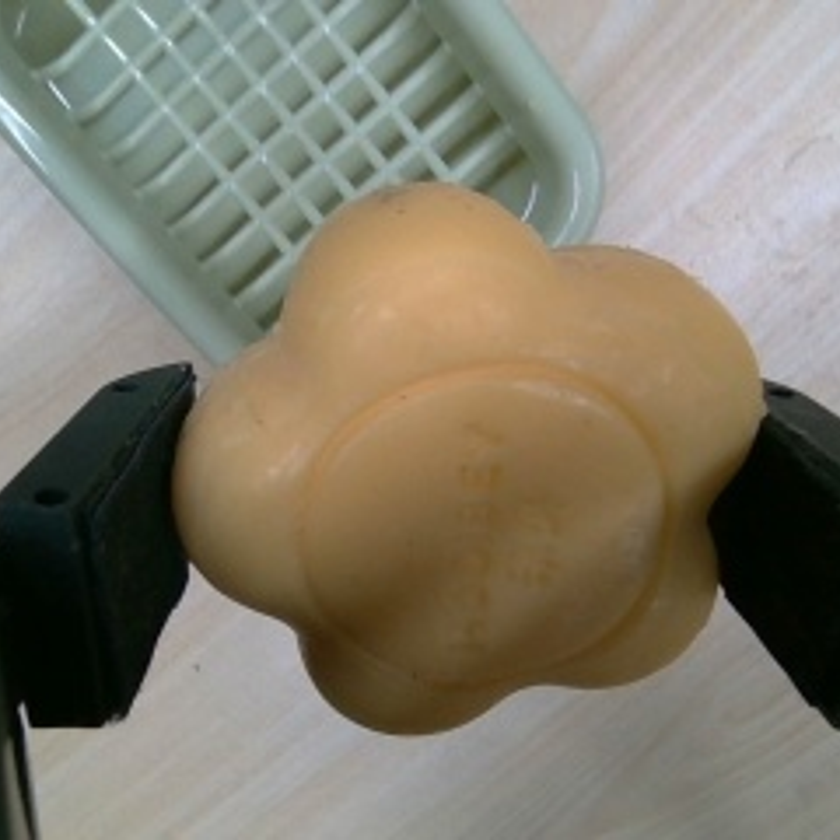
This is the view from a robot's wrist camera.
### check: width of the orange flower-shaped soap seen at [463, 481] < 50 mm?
no

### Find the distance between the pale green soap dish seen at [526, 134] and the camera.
158 mm from the camera.

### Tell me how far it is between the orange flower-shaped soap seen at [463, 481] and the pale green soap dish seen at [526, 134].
approx 108 mm

